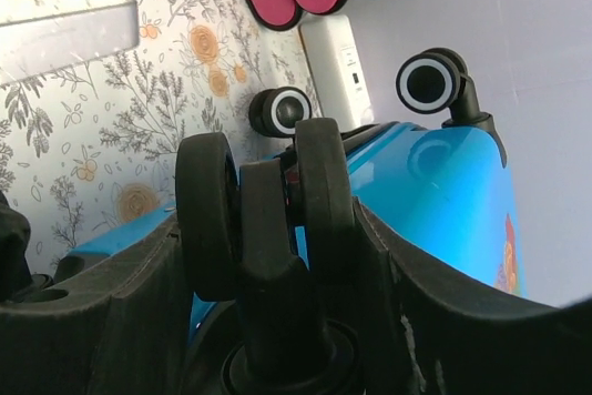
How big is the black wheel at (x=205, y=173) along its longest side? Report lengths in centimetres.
It's 5 centimetres long.

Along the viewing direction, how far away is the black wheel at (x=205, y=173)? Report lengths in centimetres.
Maybe 12 centimetres.

